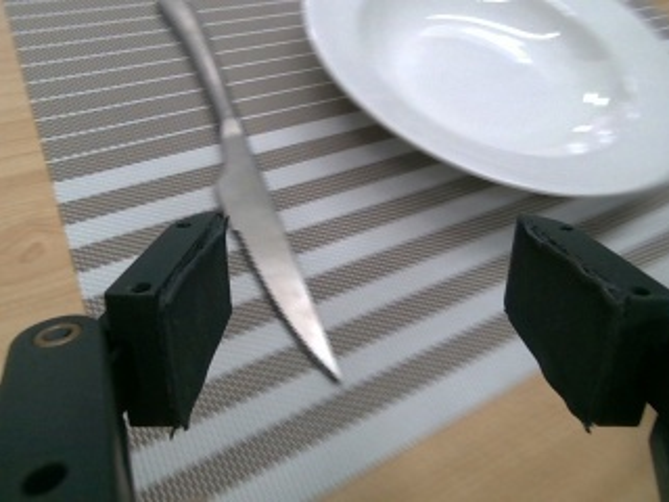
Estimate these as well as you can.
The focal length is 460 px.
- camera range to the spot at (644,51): 25.5 cm
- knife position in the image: (258,218)
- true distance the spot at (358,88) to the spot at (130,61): 12.2 cm
